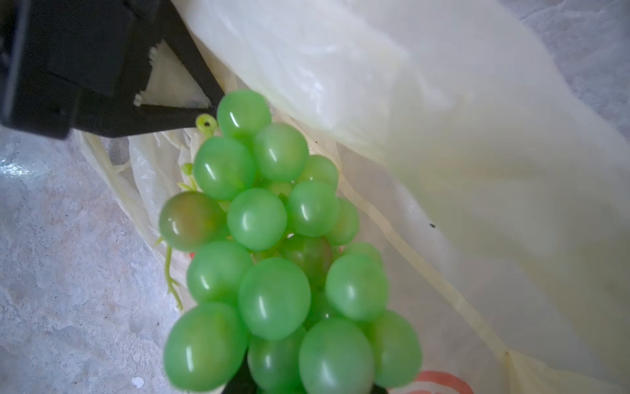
Which has the lower depth value, point (486, 357) or point (66, 66)? -> point (66, 66)
In the actual world, point (62, 204) is how far from point (58, 108) in mm? No need to be exact. -> 151
Nearer to camera: point (58, 108), or point (62, 204)? -> point (58, 108)
Which is closer to the camera if you compare point (57, 54) and point (56, 286)? -> point (57, 54)
From the camera, how far is point (84, 306) in mm? No need to be exact. -> 168
how far away is point (84, 306) from point (56, 286)
Use mm. No need to be exact. -> 27
Report the point-to-point distance between point (486, 357) and point (57, 54). Use mm. No need to be exact. -> 273
